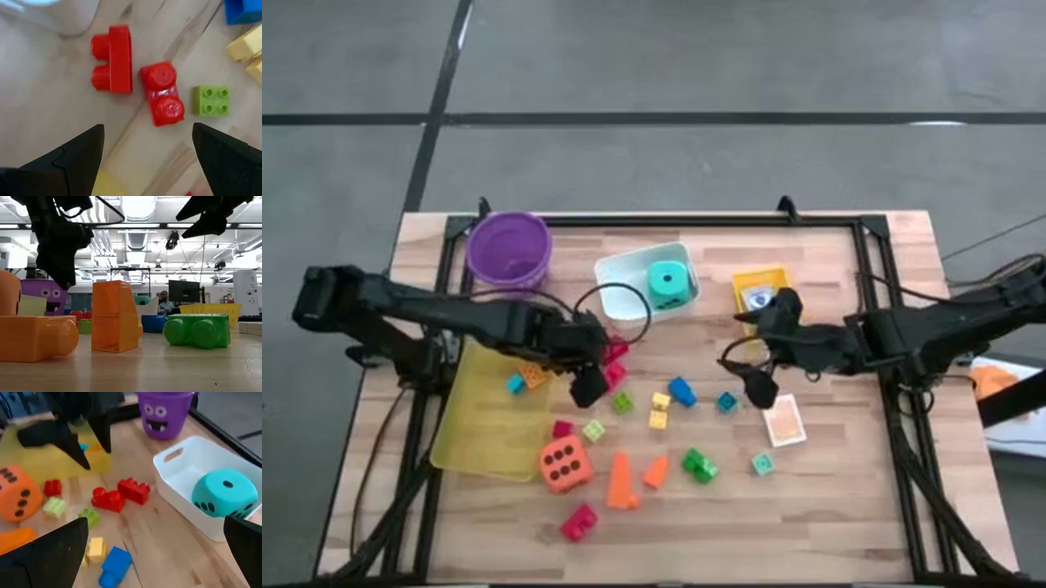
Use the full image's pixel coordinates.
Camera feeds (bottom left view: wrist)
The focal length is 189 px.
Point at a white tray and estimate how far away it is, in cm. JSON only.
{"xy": [202, 526], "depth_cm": 33.4}
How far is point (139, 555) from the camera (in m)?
0.32
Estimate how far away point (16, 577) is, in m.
0.05
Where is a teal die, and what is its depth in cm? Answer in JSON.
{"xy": [225, 493], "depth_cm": 29.4}
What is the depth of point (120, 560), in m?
0.28
